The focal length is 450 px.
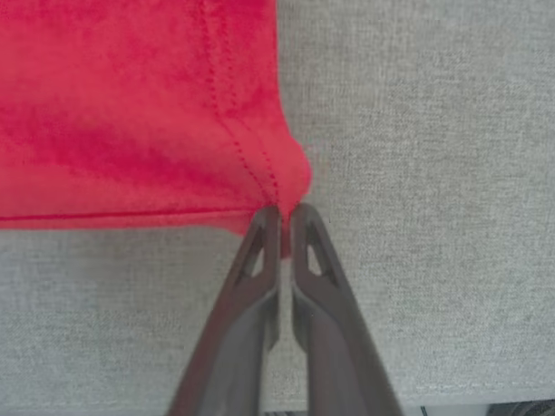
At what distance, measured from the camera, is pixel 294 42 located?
5.70 inches

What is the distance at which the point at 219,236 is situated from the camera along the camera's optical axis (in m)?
0.151

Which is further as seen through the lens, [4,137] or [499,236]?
[499,236]

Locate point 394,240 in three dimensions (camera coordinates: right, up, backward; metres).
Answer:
(0.043, -0.012, -0.159)

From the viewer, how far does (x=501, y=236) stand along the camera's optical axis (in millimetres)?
165

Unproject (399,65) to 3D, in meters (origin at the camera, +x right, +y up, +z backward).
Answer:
(0.042, 0.050, -0.150)

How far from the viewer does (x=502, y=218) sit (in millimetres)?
164

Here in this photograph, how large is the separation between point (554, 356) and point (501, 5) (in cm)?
14.2

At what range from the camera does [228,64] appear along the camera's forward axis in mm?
141

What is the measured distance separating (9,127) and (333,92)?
0.102m

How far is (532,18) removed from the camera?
0.503ft

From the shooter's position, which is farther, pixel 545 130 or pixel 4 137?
pixel 545 130

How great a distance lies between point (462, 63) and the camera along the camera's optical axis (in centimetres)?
15.2

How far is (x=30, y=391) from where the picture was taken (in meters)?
0.156

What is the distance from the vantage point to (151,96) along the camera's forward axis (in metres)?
0.139

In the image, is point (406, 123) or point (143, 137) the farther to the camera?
point (406, 123)

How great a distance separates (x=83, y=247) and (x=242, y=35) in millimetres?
86

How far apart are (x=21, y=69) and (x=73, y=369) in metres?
0.101

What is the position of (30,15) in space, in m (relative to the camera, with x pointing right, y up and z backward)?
(-0.075, 0.059, -0.135)

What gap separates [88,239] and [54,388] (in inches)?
2.22

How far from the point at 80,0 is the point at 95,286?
91 mm
